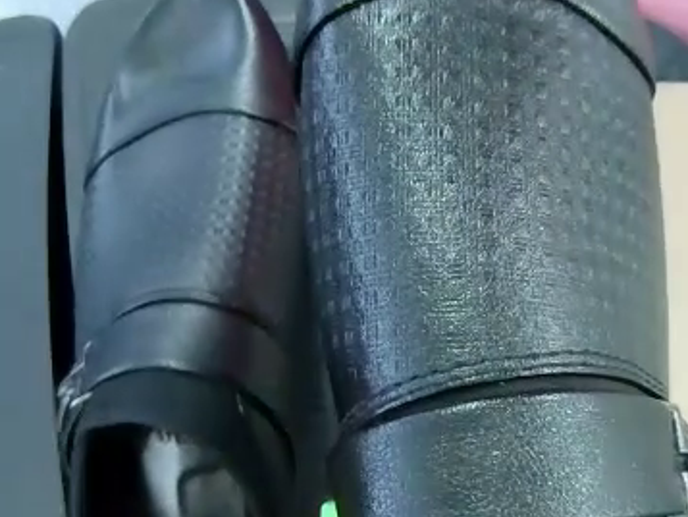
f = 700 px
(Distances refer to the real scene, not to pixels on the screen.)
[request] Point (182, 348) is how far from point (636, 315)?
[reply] The distance is about 0.128m.
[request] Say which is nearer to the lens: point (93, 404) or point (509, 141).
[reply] Closer: point (509, 141)
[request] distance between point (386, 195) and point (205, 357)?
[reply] It's about 0.100m.
